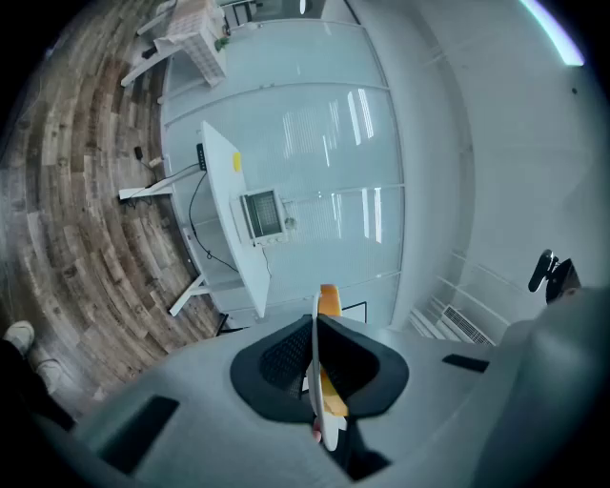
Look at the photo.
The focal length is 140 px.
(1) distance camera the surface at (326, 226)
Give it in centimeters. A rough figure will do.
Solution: ~140 centimeters
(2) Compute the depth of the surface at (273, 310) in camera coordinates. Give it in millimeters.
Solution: ~1639 millimeters
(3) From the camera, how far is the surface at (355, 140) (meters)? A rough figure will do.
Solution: ~1.16 meters
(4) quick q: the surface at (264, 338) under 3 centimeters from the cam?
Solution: no
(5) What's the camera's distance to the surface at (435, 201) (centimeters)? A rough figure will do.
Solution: ~145 centimeters
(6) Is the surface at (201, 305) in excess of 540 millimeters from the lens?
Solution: yes
